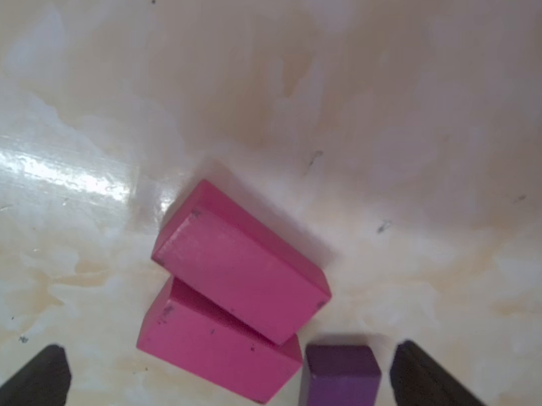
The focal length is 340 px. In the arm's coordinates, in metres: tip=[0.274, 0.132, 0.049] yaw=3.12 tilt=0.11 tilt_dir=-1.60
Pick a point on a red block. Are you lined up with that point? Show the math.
Red block: at (190, 332)
Going straight down, the gripper lands at: (226, 295)
Offset right in the image ~ -0.014 m
Offset up in the image ~ -0.016 m
Image right, in the arm's axes = (cos(yaw), sin(yaw)) = (cos(3.12), sin(3.12)) = (-1.000, 0.022)
Image up, in the arm's axes = (-sin(yaw), cos(yaw)) = (-0.022, -1.000)
Move = offset right * image right + offset up * image up = -0.014 * (-1.000, 0.022) + (-0.016) * (-0.022, -1.000) = (0.014, 0.016) m
Goal = tip + move = (0.274, 0.132) + (0.014, 0.016) = (0.288, 0.148) m
Distance to move = sqrt(0.014**2 + 0.016**2) = 0.021 m
Lined up (within 0.02 m)? 0.021 >= 0.02, so no
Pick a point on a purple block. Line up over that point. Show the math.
Purple block: at (340, 372)
Going straight down, the gripper lands at: (226, 295)
Offset right in the image ~ 0.048 m
Offset up in the image ~ -0.040 m
Image right, in the arm's axes = (cos(yaw), sin(yaw)) = (cos(3.12), sin(3.12)) = (-1.000, 0.022)
Image up, in the arm's axes = (-sin(yaw), cos(yaw)) = (-0.022, -1.000)
Move = offset right * image right + offset up * image up = 0.048 * (-1.000, 0.022) + (-0.040) * (-0.022, -1.000) = (-0.047, 0.041) m
Goal = tip + move = (0.274, 0.132) + (-0.047, 0.041) = (0.227, 0.173) m
Distance to move = sqrt((-0.047)**2 + 0.041**2) = 0.062 m
Lined up already (within 0.02 m)? 0.062 >= 0.02, so no
